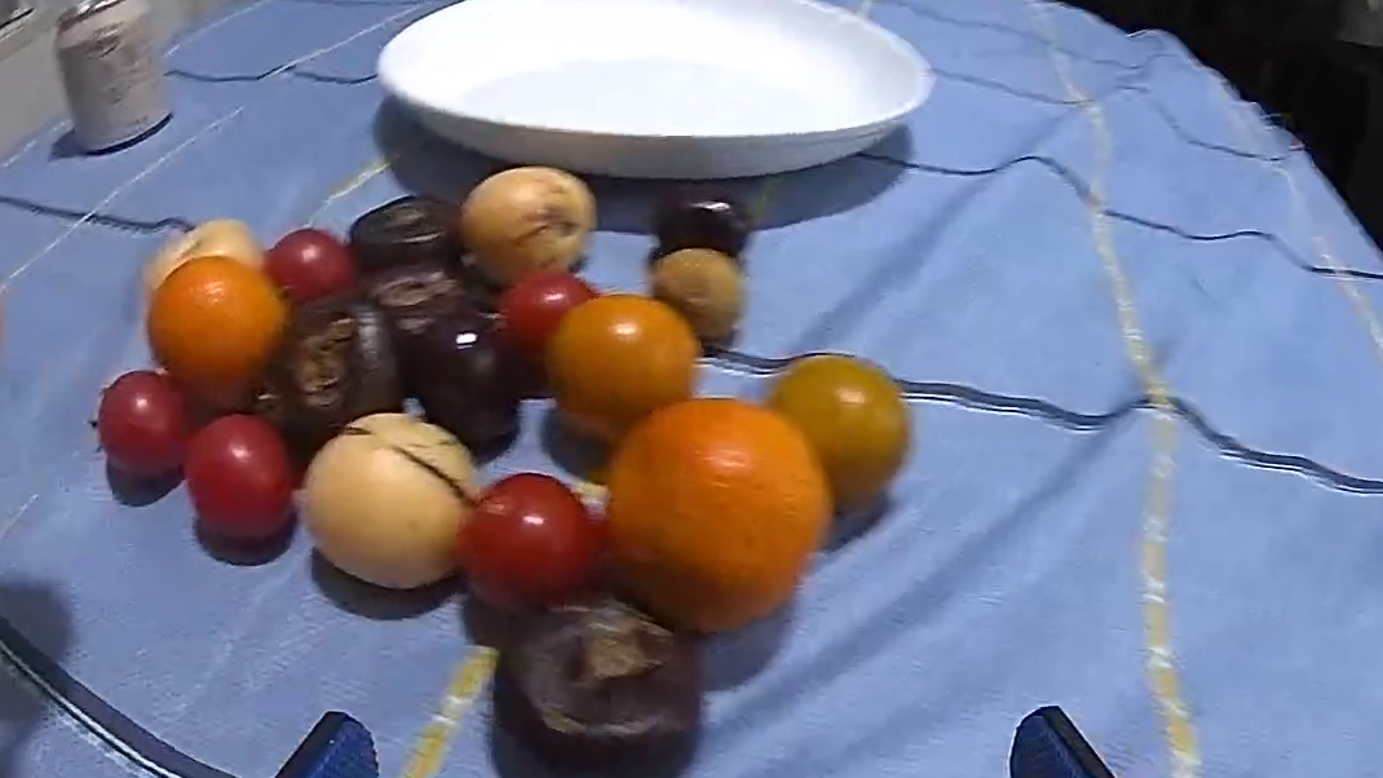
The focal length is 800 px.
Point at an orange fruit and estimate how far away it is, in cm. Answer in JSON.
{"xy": [716, 491], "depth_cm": 14.6}
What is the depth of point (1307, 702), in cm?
15.7
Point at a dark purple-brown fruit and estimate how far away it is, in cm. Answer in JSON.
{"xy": [601, 695], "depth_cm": 13.8}
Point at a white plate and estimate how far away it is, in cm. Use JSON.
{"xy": [637, 76], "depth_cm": 36.6}
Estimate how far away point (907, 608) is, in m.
0.18
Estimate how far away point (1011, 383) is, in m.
0.23
